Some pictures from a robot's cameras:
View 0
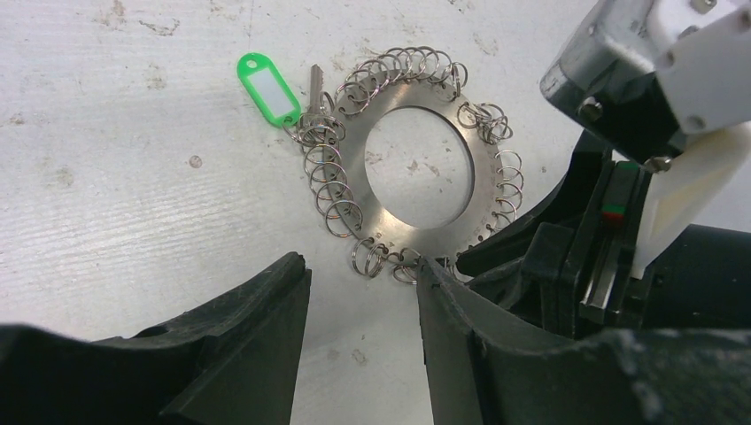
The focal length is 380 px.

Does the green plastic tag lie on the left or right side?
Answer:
Left.
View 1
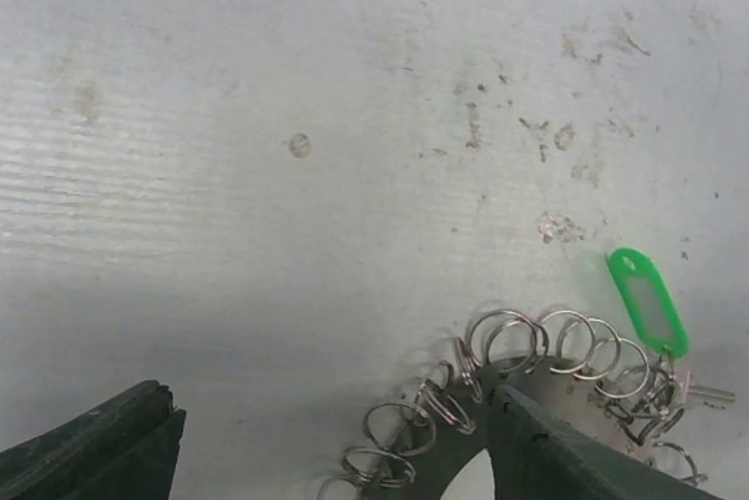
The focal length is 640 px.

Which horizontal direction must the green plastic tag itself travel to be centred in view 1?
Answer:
Left.
